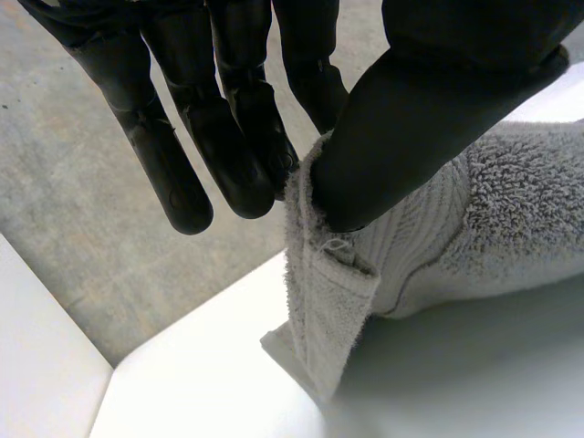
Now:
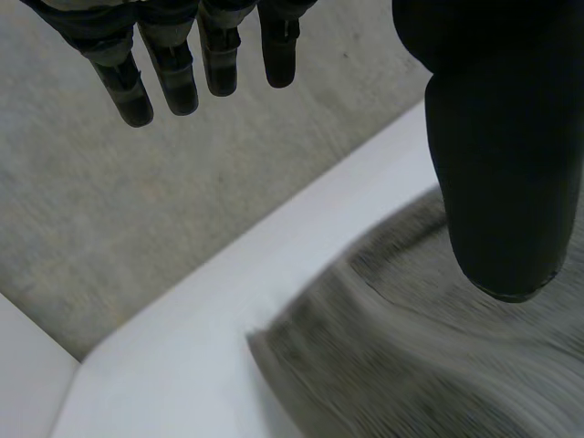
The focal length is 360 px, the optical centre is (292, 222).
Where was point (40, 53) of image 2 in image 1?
[112, 114]
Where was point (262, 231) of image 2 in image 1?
[275, 264]
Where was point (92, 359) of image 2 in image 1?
[125, 364]
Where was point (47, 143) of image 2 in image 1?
[108, 183]
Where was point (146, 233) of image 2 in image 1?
[178, 260]
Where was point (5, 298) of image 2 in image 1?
[61, 307]
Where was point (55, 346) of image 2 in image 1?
[95, 351]
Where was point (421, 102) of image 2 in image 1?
hidden
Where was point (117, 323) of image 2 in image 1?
[146, 336]
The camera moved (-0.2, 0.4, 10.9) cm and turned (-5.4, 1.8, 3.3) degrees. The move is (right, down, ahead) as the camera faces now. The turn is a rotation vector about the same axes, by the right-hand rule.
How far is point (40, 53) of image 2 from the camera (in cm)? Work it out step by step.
In image 1: (112, 114)
Lens distortion: small
Without the rotation = (112, 114) rotated by (5.4, -1.8, -3.3) degrees = (84, 85)
Parallax in x = 84 - 40 = 44 px
Pixels from centre = 84 - 292 = -208 px
Depth = (focal length · move right - pixels from centre · move ahead) / parallax = (360 · (-0.2) - (-208) · 10.9) / 44 = (-72 - (-2267.2)) / 44 = 2195.2 / 44 = 49.9 cm
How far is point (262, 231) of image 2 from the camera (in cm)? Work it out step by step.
In image 1: (275, 264)
Lens distortion: small
Without the rotation = (275, 264) rotated by (5.4, -1.8, -3.3) degrees = (265, 231)
Parallax in x = 265 - 262 = 3 px, too small to triangulate
Estimated depth ≈ 58.9 cm
